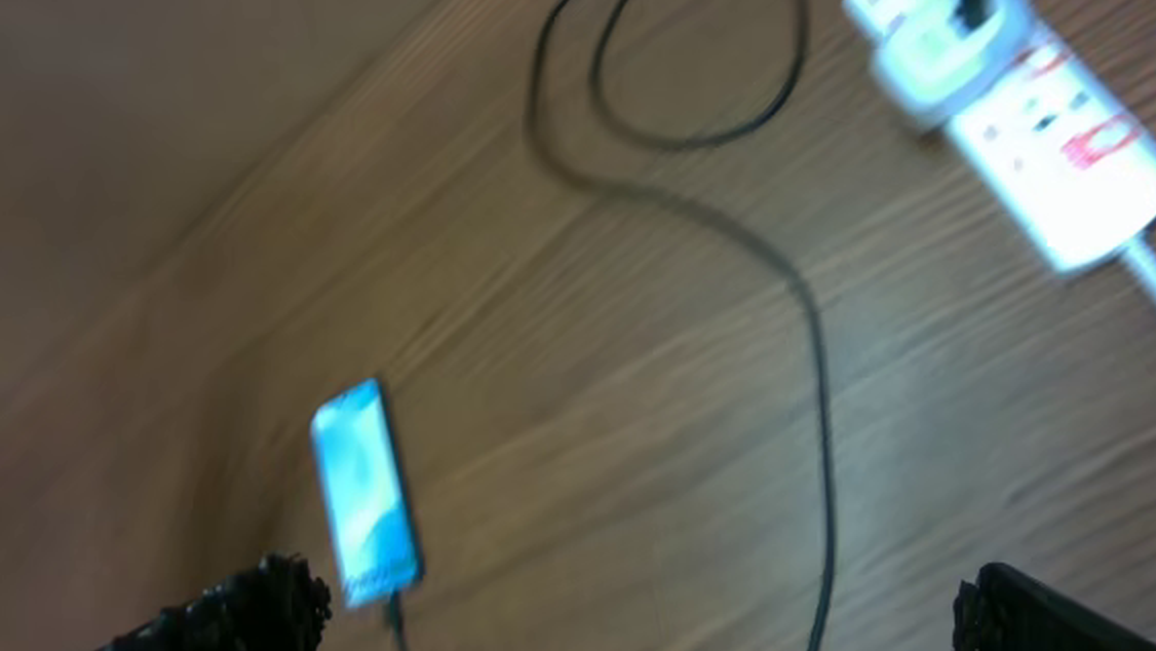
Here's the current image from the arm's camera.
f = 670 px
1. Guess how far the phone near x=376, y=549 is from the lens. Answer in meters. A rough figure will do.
0.49 meters.
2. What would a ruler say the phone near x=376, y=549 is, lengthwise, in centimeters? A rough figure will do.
16 centimeters.
